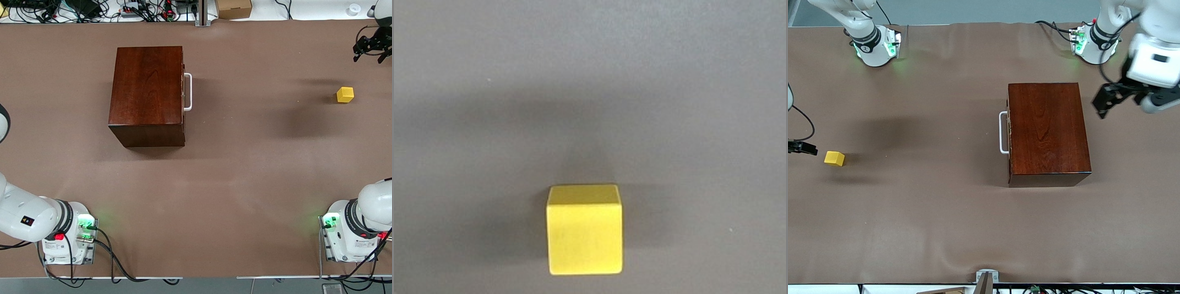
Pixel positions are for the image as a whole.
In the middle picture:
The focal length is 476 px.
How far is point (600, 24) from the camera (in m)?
0.324
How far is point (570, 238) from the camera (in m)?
0.306
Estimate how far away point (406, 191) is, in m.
0.352
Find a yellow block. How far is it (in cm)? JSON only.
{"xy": [584, 230], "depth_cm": 30.5}
